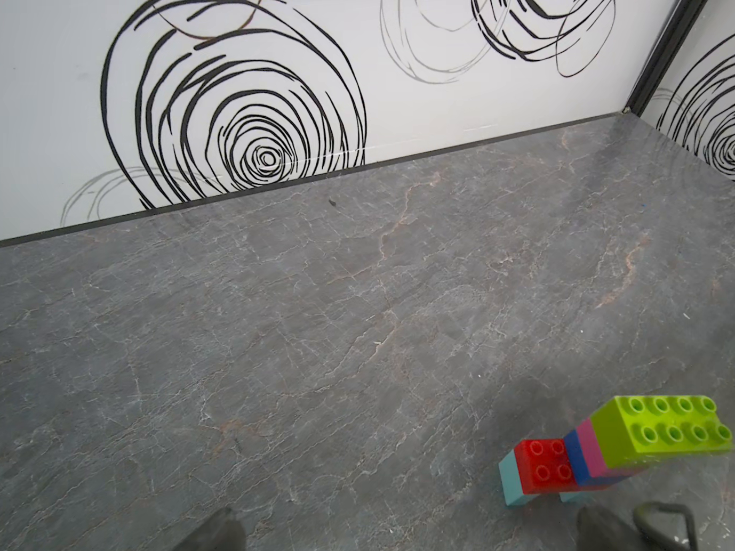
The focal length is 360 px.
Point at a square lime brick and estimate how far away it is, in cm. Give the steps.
Location: (645, 428)
Endpoints: (657, 396), (666, 457)
Size in the image = sqrt((666 - 657)**2 + (457 - 396)**2) = 62 px
Real size ~ 3.4 cm
Distance = focal length * real size / size in the image = 360 * 3.4 / 62 = 19.7 cm
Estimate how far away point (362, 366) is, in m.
0.349
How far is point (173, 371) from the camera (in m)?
0.326
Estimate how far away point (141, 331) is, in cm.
34.4
